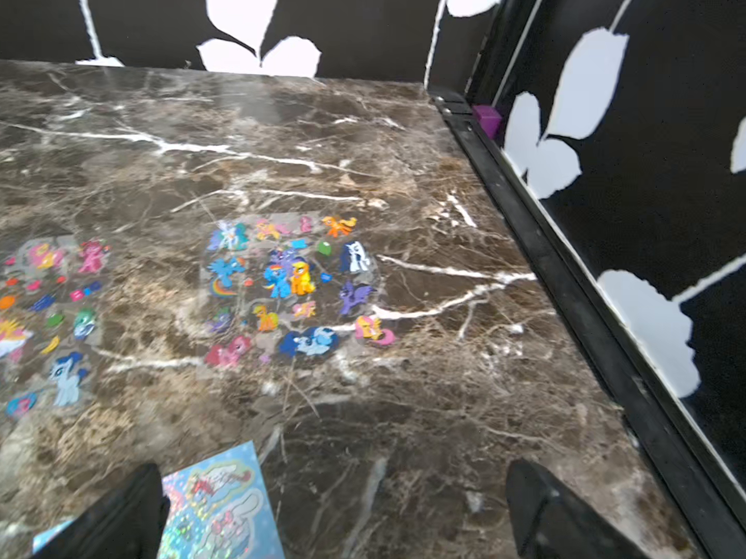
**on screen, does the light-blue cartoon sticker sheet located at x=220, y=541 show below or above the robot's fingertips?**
below

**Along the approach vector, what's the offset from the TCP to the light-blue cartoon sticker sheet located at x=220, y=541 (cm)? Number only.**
1.9

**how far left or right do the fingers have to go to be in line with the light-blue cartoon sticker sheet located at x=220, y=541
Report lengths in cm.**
4.7 left

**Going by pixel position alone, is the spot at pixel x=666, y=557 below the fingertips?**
yes

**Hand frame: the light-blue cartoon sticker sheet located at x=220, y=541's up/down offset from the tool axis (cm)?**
6.6 down

